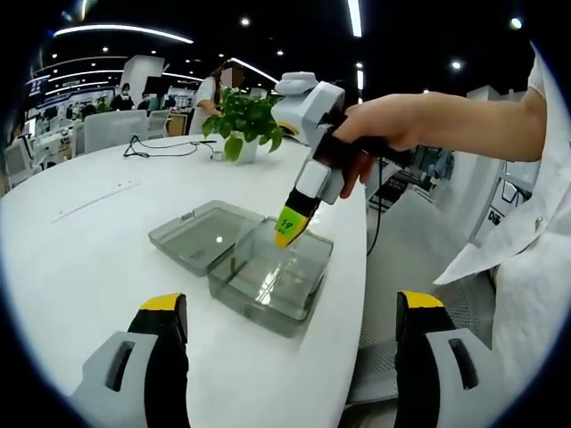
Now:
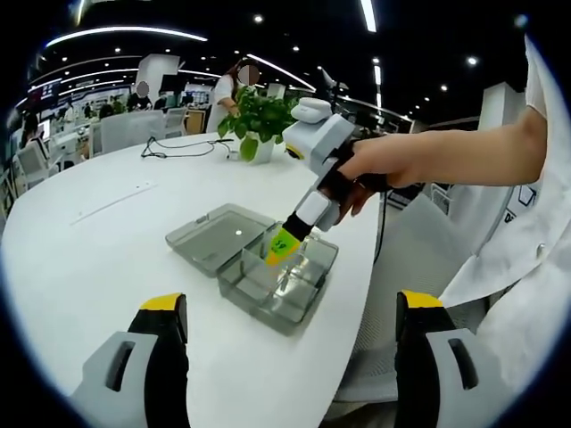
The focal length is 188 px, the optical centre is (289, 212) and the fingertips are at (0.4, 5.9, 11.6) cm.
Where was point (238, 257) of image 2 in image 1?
[228, 254]
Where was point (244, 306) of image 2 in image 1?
[237, 306]
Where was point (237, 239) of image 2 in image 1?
[226, 236]
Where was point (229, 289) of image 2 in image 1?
[221, 288]
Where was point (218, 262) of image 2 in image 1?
[206, 260]
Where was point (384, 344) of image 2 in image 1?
[383, 342]
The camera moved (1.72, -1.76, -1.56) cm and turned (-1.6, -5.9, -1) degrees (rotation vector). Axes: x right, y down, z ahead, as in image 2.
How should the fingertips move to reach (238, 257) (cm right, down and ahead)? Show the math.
Match in image 1: (228, 254)
Lens distortion: small
With the camera's turn undone = (228, 254) rotated by (1.6, 5.9, 1) degrees = (248, 247)
Parallax in x = 248 - 238 = 10 px
Pixels from centre = 248 - 289 = -41 px
Depth = (focal length × move right - pixels from centre × move ahead) / parallax = (188 × 1.72 - (-41) × (-1.56)) / 10 = (323.36 - 63.96) / 10 = 259.4 / 10 = 25.9 cm
Right of the camera ≈ -7.4 cm
Down from the camera ≈ 6.4 cm
From the fingertips = (right, down, depth) - fingertips = (-7.4, 6.4, 25.9) - (0.4, 5.9, 11.6) = (-7.8, 0.5, 14.3) cm
Between the fingers? no
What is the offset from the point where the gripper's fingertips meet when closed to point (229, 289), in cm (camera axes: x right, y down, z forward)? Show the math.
Match in image 1: (221, 288)
Lens distortion: small
With the camera's turn undone = (221, 288) rotated by (1.6, 5.9, 1) degrees = (242, 279)
Parallax in x = 242 - 229 = 13 px
Pixels from centre = 242 - 289 = -47 px
Depth = (focal length × move right - pixels from centre × move ahead) / parallax = (188 × 1.72 - (-47) × (-1.56)) / 13 = (323.36 - 73.32) / 13 = 250.04 / 13 = 19.2 cm
Right of the camera ≈ -6.8 cm
Down from the camera ≈ 8.6 cm
From the fingertips = (right, down, depth) - fingertips = (-6.8, 8.6, 19.2) - (0.4, 5.9, 11.6) = (-7.2, 2.7, 7.6) cm
Between the fingers? no
